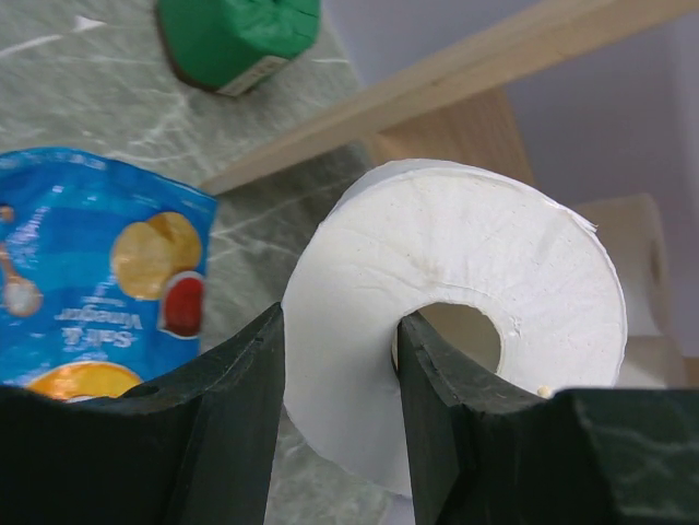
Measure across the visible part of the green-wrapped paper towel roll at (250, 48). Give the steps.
Real size ≈ 12.7 cm
Edges: (166, 48), (307, 48)
Size in the image = 307 - 166 = 141 px
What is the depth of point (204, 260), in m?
0.379
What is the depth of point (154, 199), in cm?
33.2
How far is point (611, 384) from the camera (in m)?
0.135
